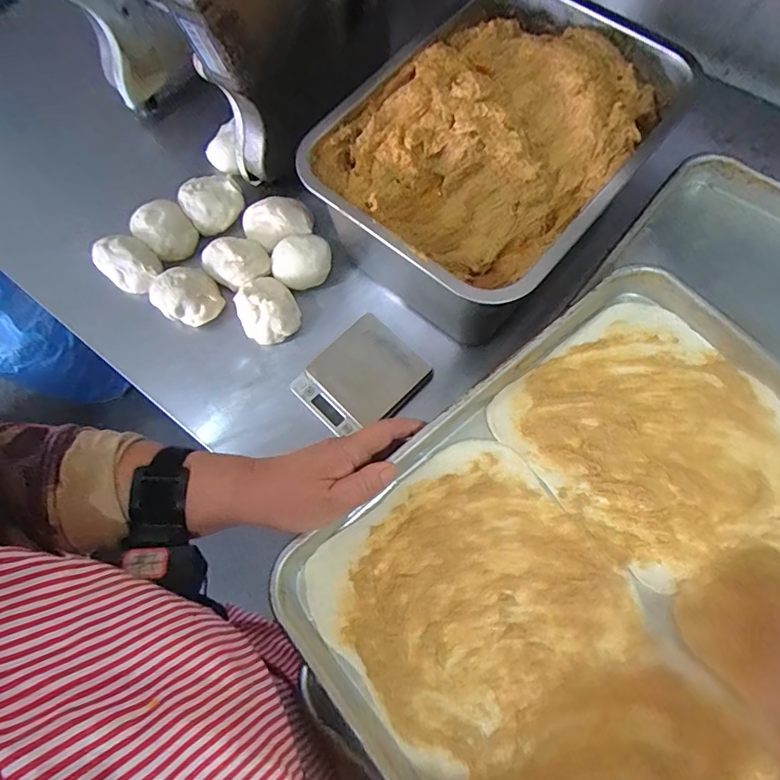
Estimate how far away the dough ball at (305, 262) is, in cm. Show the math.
Edge pixels: (271, 262), (332, 262)
Actual size ≈ 7.1 cm
Apparent size = 332 - 271 = 61 px
Focal length ≈ 490 px
Depth = focal length · actual size / apparent size = 490 · 7.1 / 61 = 57.0 cm
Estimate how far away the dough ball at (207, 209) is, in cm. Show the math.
Edge pixels: (189, 179), (225, 231)
Actual size ≈ 7.9 cm
Apparent size = √((225 - 189)² + (231 - 179)²) = 63 px
Depth = focal length · actual size / apparent size = 490 · 7.9 / 63 = 61.4 cm
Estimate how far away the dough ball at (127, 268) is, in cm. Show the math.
Edge pixels: (93, 243), (148, 292)
Actual size ≈ 8.6 cm
Apparent size = √((148 - 93)² + (292 - 243)²) = 74 px
Depth = focal length · actual size / apparent size = 490 · 8.6 / 74 = 56.9 cm
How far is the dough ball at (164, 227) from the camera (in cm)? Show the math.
Edge pixels: (139, 206), (193, 254)
Actual size ≈ 8.8 cm
Apparent size = √((193 - 139)² + (254 - 206)²) = 72 px
Depth = focal length · actual size / apparent size = 490 · 8.8 / 72 = 59.9 cm
